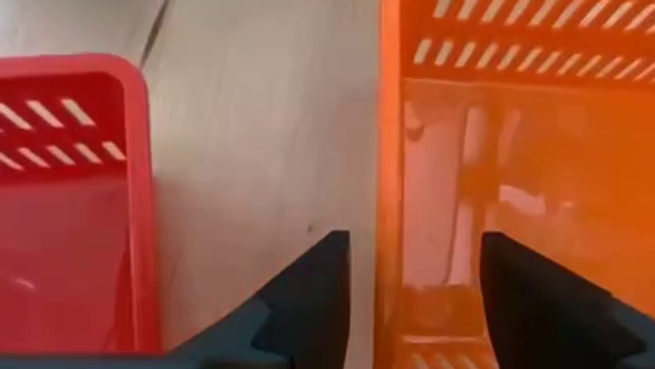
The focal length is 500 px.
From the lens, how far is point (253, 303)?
0.076m

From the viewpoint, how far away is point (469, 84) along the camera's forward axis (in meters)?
0.165

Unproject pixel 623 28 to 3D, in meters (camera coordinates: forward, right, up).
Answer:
(0.133, 0.081, 0.043)

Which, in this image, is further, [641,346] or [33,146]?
[33,146]

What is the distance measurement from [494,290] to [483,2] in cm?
7.3

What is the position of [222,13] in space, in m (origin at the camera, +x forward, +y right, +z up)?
(0.168, -0.034, 0.056)

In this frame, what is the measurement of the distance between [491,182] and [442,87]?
0.115 feet

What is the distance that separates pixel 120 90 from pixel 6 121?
0.110ft

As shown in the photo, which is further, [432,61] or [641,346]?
[432,61]

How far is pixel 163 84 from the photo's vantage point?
0.527ft

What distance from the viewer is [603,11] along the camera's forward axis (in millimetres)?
126

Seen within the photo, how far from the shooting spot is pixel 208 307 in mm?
150

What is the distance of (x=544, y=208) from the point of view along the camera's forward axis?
0.161 meters

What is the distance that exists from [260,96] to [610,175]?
119mm

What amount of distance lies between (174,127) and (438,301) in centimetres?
9.8

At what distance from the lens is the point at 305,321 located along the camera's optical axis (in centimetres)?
7.4

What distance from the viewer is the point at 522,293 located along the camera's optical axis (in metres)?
0.082

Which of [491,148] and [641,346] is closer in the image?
[641,346]

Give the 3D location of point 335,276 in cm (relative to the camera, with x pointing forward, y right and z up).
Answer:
(9.0, 0.1, -1.6)

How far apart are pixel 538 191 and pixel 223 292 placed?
0.104 meters

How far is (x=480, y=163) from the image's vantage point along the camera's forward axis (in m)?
0.162
